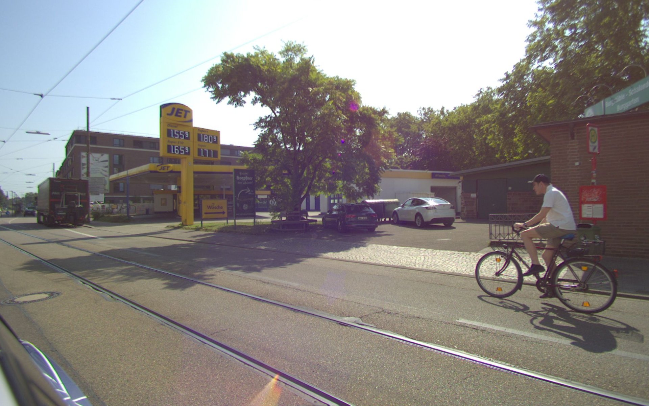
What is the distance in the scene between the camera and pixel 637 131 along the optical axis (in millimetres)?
8040

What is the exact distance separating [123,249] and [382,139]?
1457cm

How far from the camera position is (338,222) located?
16212 millimetres

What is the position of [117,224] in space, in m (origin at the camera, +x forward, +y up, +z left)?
(31.04, -2.06, 18.61)

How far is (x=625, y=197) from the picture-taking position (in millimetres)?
8183

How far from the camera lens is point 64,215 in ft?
85.1

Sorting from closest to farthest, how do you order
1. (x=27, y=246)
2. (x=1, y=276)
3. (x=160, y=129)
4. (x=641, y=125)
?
1. (x=1, y=276)
2. (x=641, y=125)
3. (x=27, y=246)
4. (x=160, y=129)

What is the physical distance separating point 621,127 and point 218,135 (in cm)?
2192

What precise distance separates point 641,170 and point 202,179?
134ft

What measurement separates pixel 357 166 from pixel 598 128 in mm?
8081

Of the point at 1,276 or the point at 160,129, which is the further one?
the point at 160,129

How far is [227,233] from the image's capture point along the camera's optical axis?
58.1 feet

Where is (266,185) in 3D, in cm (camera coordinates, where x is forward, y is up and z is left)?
(2186, 103, 346)

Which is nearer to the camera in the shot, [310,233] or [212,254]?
[212,254]

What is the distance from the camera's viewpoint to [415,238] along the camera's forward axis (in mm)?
13391

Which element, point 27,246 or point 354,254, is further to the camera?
point 27,246

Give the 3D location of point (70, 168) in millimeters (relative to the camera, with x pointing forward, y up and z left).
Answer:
(78062, 7570, 57625)

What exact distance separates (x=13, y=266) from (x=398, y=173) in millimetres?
29469

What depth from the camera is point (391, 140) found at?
1958cm

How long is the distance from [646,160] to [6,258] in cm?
1769

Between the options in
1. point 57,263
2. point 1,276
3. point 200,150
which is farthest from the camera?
point 200,150

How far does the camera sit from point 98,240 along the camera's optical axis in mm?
16208

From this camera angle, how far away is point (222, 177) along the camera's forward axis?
4034 cm
